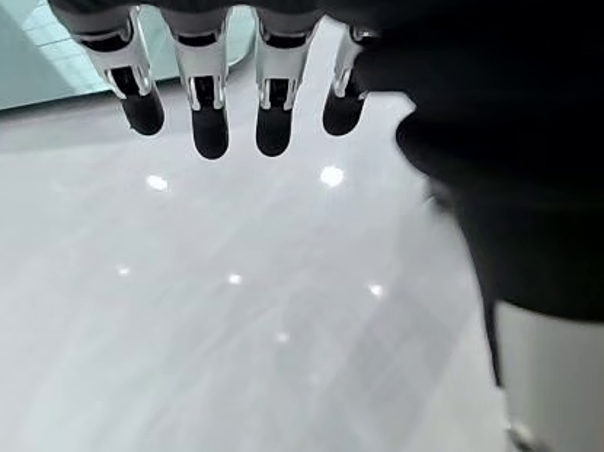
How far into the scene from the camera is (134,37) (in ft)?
0.378

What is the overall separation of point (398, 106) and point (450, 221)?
9.3 centimetres

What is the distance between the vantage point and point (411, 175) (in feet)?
0.795

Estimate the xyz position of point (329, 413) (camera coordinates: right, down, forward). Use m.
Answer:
(0.010, 0.072, 0.177)

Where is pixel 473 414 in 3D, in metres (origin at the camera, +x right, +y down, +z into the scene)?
(0.058, 0.065, 0.166)

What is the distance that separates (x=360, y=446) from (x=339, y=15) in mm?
151

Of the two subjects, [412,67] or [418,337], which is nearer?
[412,67]

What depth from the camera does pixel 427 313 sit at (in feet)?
0.634

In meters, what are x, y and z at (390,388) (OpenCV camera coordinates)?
(0.033, 0.061, 0.178)

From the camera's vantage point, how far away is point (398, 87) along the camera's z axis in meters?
0.063

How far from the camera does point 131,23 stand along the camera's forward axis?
104 millimetres

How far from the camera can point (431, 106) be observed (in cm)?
6.0

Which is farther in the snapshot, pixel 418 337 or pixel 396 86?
pixel 418 337

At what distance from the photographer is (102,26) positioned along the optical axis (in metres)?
0.093

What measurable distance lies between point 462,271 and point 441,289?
0.013m

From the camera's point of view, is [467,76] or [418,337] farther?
[418,337]

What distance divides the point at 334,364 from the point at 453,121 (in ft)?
0.482

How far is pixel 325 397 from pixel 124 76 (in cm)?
13.8

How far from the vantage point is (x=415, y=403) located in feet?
0.566

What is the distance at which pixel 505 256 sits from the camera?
6.7cm
